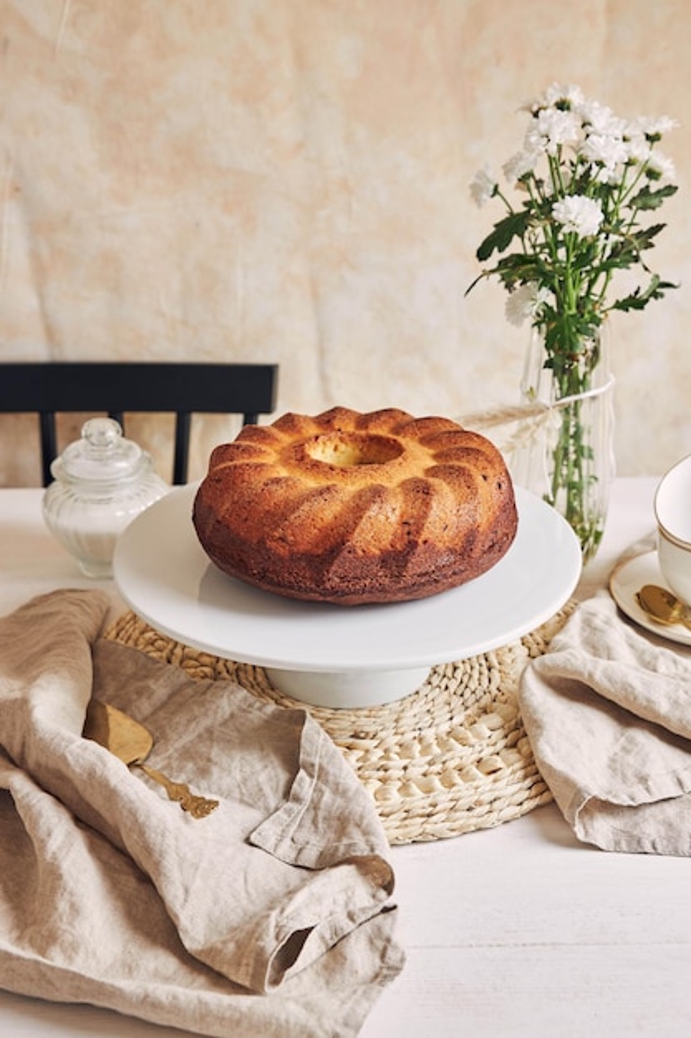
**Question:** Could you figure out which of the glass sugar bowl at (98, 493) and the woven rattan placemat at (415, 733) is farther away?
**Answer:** glass sugar bowl

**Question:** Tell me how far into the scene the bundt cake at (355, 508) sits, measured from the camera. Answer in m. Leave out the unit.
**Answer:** 1.25

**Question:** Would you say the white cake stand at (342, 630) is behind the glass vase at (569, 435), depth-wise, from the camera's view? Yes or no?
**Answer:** no

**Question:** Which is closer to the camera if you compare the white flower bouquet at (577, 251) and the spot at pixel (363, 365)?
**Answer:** white flower bouquet at (577, 251)

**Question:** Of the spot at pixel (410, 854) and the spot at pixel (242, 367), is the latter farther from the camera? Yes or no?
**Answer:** yes

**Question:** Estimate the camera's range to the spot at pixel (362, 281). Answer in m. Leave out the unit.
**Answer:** 1.82

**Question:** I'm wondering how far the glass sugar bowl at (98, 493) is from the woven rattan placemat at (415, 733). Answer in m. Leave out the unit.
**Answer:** 0.38

